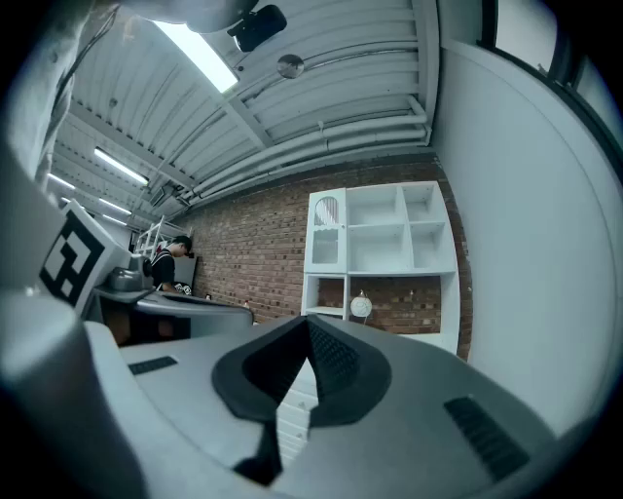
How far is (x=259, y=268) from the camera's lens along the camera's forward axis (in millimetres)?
1568

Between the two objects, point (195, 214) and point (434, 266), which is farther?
point (195, 214)

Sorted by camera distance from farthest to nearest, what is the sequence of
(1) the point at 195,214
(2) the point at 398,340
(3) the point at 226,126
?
(1) the point at 195,214 > (3) the point at 226,126 > (2) the point at 398,340

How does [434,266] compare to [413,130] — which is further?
[413,130]

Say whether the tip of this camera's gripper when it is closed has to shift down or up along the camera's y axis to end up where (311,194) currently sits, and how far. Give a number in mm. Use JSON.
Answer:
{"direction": "up", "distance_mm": 466}

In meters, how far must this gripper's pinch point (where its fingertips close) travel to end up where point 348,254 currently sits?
0.95

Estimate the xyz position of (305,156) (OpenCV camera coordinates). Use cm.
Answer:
(-4.6, -96.7, 148.2)

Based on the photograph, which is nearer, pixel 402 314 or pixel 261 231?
pixel 402 314

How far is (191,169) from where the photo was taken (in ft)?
6.91

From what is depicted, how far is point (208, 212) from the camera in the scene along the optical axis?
7.890 feet

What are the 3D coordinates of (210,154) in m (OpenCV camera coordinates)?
(-1.561, -1.415, 1.850)

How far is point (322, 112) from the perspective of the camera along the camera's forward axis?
130.0 cm

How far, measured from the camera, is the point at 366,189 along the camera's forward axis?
3.390ft

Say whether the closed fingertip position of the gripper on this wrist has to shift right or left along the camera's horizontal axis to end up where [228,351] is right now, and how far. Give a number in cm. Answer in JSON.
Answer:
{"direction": "left", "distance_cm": 2.8}

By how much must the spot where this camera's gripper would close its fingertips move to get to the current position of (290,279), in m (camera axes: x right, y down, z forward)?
(-0.175, 0.290, 1.282)

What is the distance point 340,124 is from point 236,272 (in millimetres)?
2167

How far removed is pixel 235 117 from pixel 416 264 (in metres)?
2.21

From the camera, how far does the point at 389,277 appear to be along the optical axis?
1059mm

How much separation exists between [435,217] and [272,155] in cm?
169.7

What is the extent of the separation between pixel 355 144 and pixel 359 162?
0.25 metres

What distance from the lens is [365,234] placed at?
3.565 feet

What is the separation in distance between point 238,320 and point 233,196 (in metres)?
2.57

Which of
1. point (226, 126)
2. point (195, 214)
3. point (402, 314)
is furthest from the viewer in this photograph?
point (195, 214)

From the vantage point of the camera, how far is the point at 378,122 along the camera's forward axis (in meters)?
1.00

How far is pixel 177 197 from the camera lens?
2372 millimetres

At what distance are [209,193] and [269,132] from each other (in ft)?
4.78

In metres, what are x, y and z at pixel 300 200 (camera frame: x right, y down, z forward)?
(-0.103, -0.497, 1.628)
